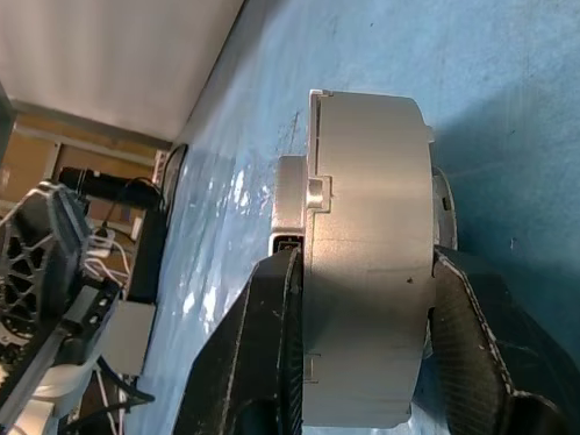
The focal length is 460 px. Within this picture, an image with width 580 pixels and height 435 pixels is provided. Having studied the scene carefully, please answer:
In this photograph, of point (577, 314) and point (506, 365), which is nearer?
point (506, 365)

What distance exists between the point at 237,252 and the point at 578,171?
28.1 centimetres

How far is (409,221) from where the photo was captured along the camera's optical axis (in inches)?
3.46

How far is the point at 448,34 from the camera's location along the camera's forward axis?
6.10 inches

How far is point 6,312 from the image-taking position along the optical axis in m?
0.217

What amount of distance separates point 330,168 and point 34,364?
17.8 centimetres

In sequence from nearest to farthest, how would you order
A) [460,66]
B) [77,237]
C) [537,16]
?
[537,16] < [460,66] < [77,237]

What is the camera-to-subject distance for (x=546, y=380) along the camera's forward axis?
0.193 feet

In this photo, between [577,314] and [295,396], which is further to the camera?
[577,314]

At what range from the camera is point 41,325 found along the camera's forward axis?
21.3cm

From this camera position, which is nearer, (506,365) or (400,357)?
(506,365)

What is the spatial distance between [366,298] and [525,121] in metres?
0.066

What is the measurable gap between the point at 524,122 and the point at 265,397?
95 millimetres

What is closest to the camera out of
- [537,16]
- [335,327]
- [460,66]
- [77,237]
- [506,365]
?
[506,365]

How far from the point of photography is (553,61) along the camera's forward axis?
0.109 m

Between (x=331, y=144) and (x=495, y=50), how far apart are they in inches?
2.70

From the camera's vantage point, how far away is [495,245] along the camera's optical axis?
11.4 cm

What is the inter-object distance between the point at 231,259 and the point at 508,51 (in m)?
0.276

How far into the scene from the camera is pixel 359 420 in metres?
0.103

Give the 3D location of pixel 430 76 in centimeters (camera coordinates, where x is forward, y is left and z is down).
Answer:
(16.0, -5.0, -5.0)

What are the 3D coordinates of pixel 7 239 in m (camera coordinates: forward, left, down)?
(0.199, 0.121, 0.009)

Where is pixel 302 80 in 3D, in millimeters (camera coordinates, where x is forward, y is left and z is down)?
(308, -9, -92)

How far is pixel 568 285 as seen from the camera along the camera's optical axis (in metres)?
0.094
